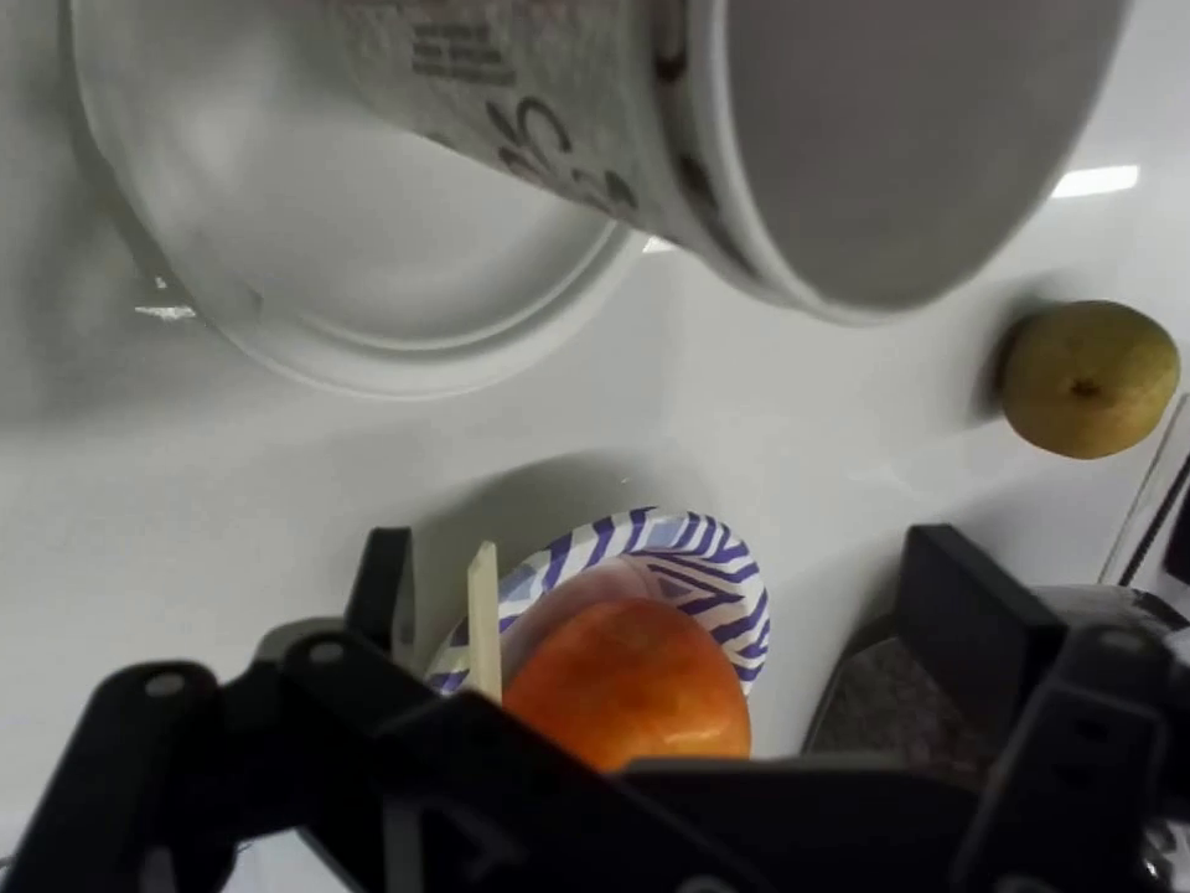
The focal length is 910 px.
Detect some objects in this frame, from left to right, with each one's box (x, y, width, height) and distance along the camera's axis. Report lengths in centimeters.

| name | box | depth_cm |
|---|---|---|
| white plate | [72, 0, 569, 398] | 20.2 |
| white paper cup | [321, 0, 805, 324] | 15.2 |
| blue striped paper bowl | [426, 507, 344, 186] | 27.9 |
| wooden stick | [467, 541, 35, 160] | 22.2 |
| orange fruit | [502, 598, 249, 173] | 26.0 |
| yellow-green round fruit | [1000, 301, 180, 158] | 35.8 |

